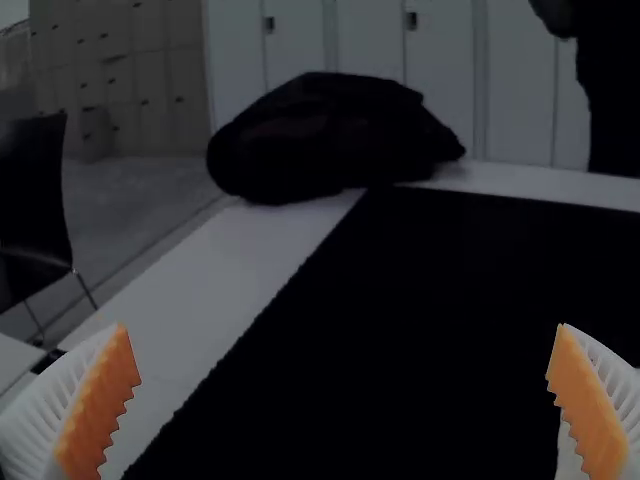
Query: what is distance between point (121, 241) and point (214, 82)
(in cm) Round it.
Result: About 160 cm apart.
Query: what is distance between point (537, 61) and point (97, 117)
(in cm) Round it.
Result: About 346 cm apart.
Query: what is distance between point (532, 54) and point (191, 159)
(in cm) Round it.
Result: About 263 cm apart.
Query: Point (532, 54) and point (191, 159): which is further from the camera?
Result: It's point (191, 159).
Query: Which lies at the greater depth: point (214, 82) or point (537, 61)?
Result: Point (214, 82) is further.
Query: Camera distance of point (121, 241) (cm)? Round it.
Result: I'd say 267 cm.
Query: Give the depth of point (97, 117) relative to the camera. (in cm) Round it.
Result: Estimated at 410 cm.
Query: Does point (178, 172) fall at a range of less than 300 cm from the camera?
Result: no
